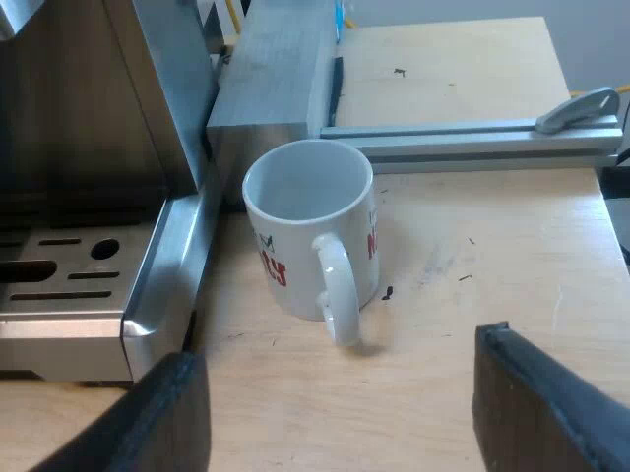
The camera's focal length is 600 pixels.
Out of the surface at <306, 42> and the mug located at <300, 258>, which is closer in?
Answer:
The mug located at <300, 258>
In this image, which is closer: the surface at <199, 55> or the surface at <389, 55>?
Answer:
The surface at <199, 55>
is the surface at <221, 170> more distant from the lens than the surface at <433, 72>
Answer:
No
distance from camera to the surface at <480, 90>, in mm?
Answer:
583 millimeters
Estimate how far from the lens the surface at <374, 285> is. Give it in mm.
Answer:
419 millimeters
